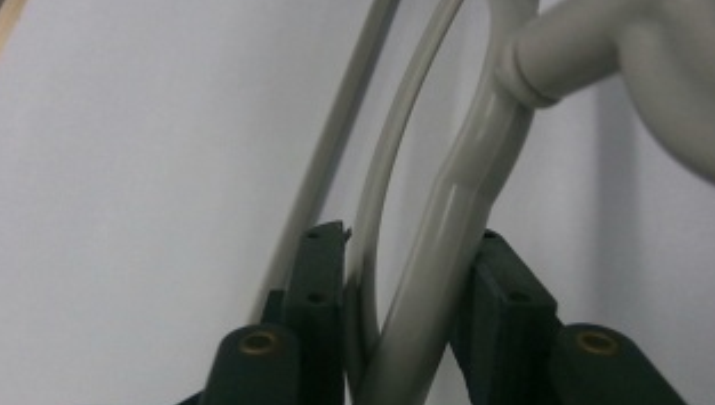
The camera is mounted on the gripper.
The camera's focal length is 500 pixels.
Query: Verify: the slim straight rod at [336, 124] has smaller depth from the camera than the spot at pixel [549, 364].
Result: nope
